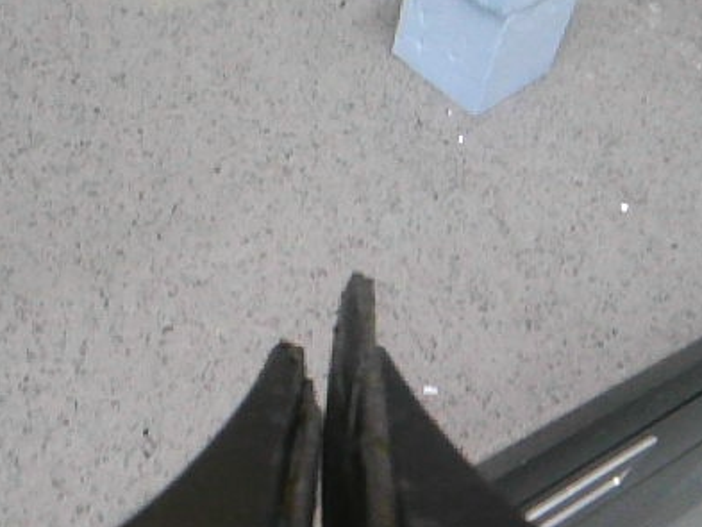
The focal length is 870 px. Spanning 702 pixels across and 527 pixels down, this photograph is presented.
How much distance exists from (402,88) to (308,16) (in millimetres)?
69

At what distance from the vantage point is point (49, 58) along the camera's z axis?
1.348ft

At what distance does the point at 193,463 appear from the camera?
0.086 metres

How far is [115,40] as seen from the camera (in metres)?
0.423

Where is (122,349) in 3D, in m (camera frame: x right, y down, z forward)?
(-0.084, 0.031, 0.326)

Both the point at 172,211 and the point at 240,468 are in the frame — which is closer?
the point at 240,468

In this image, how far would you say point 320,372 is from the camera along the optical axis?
332mm

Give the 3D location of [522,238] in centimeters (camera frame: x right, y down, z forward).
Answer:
(7.4, -1.1, 38.0)

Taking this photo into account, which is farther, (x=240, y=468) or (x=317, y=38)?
(x=317, y=38)

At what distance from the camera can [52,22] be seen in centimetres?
42.6

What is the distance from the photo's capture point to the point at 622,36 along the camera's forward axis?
0.472 m

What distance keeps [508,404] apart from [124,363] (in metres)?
0.143

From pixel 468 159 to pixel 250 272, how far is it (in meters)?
0.119

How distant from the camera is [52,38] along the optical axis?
0.419 m

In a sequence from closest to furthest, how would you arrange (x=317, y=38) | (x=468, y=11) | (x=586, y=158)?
(x=468, y=11) < (x=586, y=158) < (x=317, y=38)

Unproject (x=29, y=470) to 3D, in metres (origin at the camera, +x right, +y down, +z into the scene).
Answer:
(-0.107, 0.068, 0.296)

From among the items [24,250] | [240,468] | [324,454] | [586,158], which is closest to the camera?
[240,468]

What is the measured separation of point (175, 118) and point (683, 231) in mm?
234

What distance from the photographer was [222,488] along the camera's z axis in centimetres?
8.0

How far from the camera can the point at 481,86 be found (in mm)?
407

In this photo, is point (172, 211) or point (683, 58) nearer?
point (172, 211)

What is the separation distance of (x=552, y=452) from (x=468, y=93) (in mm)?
168

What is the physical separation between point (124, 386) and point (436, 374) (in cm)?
11.6
